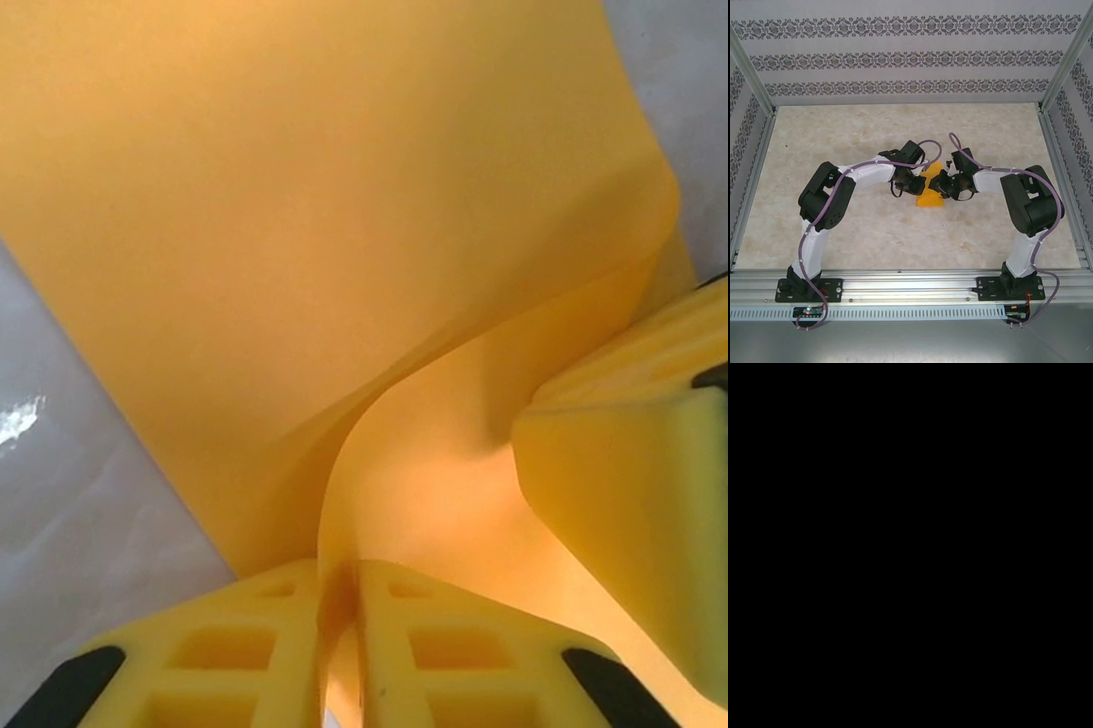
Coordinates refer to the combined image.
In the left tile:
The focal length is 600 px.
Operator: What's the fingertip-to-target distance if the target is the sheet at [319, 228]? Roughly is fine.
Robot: Approx. 2 in.
